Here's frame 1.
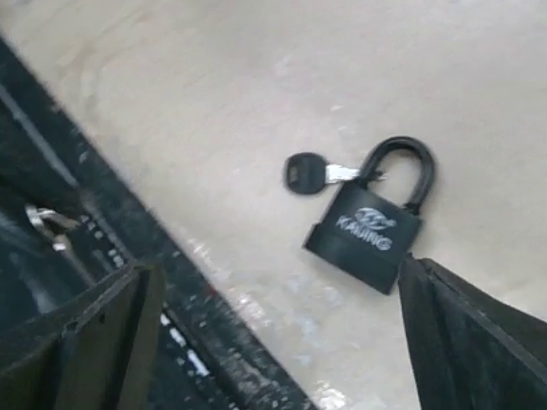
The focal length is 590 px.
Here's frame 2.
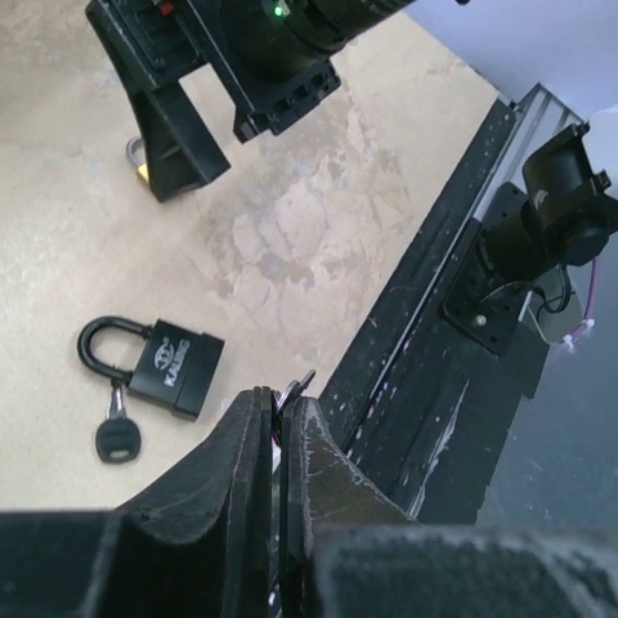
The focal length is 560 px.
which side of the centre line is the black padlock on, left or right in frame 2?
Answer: Left.
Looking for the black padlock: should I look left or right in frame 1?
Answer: Right.
